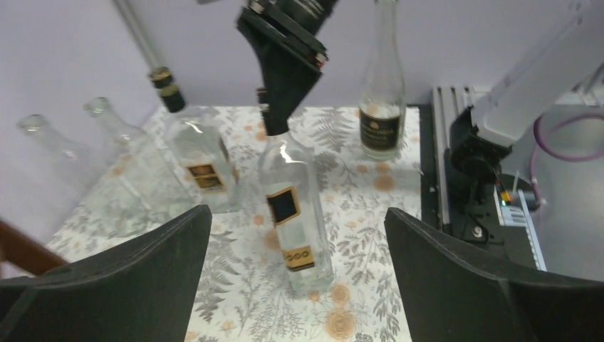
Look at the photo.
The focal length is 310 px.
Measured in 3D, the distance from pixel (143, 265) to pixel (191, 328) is 17.0 in.
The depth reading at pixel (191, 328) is 17.6 in.
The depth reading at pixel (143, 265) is 3.3 in.
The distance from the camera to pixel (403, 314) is 16.4 in.
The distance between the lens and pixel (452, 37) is 25.2 in.
